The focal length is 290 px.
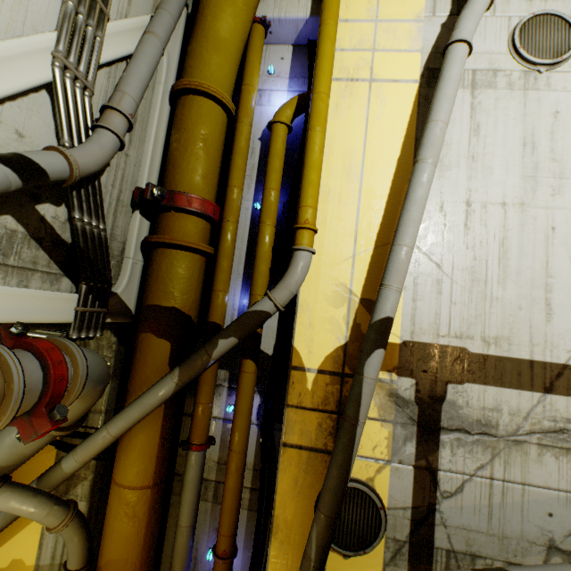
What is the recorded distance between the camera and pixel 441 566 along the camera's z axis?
127 inches

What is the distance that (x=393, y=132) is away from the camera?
3885 millimetres

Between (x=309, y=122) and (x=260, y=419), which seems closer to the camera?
(x=309, y=122)

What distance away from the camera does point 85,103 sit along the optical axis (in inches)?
110

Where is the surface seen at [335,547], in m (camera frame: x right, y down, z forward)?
(0.57, 3.01, 3.29)

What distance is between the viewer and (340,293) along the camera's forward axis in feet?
12.1

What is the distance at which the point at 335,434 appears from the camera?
3.51 m

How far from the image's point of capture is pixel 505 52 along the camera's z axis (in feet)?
12.7

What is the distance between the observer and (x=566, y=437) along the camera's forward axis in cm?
325

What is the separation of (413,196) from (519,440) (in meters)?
3.06

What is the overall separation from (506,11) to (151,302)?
6.23m

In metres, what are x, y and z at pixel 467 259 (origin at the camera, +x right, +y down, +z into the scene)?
(2.29, -0.33, 3.59)

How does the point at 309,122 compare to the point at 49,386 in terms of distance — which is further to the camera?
the point at 309,122

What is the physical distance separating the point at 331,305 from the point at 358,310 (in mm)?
345

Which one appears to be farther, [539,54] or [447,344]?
[539,54]

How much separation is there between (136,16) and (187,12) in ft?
4.47

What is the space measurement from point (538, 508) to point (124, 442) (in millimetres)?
4859

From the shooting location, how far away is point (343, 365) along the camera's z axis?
11.8 feet

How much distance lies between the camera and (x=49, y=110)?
2576 millimetres

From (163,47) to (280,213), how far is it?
8.09 feet

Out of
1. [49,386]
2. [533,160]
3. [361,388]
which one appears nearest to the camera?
[49,386]

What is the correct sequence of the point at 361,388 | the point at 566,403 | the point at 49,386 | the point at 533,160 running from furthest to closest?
1. the point at 533,160
2. the point at 566,403
3. the point at 361,388
4. the point at 49,386

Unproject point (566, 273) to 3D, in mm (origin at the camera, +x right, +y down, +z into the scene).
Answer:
(3400, -146, 3459)
